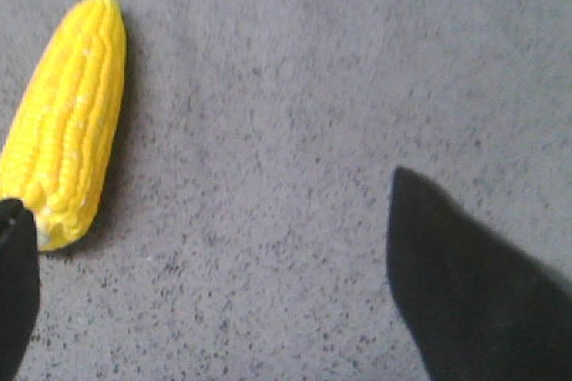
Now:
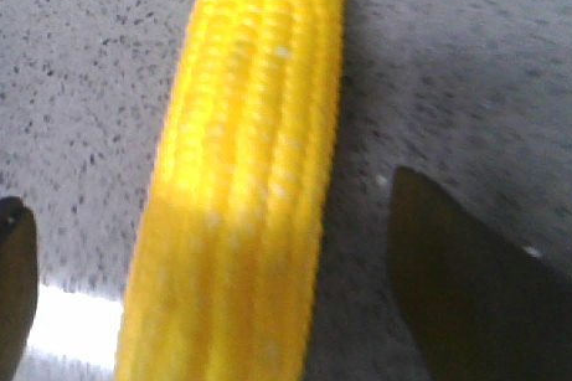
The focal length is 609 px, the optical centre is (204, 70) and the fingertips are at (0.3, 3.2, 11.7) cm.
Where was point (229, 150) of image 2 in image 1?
[56, 83]
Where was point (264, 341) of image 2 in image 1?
[71, 152]
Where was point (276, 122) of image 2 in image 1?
[81, 75]
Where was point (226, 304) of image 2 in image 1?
[50, 136]
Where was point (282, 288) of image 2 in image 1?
[81, 134]
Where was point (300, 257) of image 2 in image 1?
[94, 128]
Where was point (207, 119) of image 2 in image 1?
[46, 78]
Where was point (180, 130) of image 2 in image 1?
[32, 86]
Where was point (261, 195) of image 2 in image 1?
[71, 99]
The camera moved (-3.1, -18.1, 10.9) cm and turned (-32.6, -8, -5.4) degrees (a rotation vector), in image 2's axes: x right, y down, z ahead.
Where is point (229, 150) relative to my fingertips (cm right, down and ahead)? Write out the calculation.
Match in image 1: (56, 83)
Lens distortion: small
With the camera's turn undone = (56, 83) rotated by (32.6, 8, 5.4) degrees = (146, -310)
Disparity in y = -310 - 150 = -460 px
Pixels from centre = -310 - 70 = -380 px
Depth = (focal length * move down - pixels from centre * move ahead) / disparity = (609 * (-18.1) - (-380) * 10.9) / (-460) = (-11022.9 - (-4142)) / (-460) = -6880.9 / (-460) = 15.0 cm
Right of the camera = (x - centre x) * depth / focal length = (229 - 204) * 15.0 / 609 = 0.6 cm
Down from the camera = (y - centre y) * depth / focal length = (150 - 70) * 15.0 / 609 = 2.0 cm
From the fingertips = (right, down, depth) - fingertips = (0.6, 2.0, 15.0) - (0.3, 3.2, 11.7) = (0.3, -1.2, 3.3) cm
If I closed now, would that point be between the fingertips? no
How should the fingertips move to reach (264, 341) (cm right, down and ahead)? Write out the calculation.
Match in image 1: (71, 152)
Lens distortion: small
With the camera's turn undone = (71, 152) rotated by (32.6, 8, 5.4) degrees = (162, -221)
Disparity in y = -221 - 341 = -562 px
Pixels from centre = -221 - 70 = -291 px
Depth = (focal length * move down - pixels from centre * move ahead) / disparity = (609 * (-18.1) - (-291) * 10.9) / (-562) = (-11022.9 - (-3171.9)) / (-562) = -7851 / (-562) = 14.0 cm
Right of the camera = (x - centre x) * depth / focal length = (264 - 204) * 14.0 / 609 = 1.4 cm
Down from the camera = (y - centre y) * depth / focal length = (341 - 70) * 14.0 / 609 = 6.2 cm
From the fingertips = (right, down, depth) - fingertips = (1.4, 6.2, 14.0) - (0.3, 3.2, 11.7) = (1.1, 3.0, 2.3) cm
If I closed now, would that point be between the fingertips? no
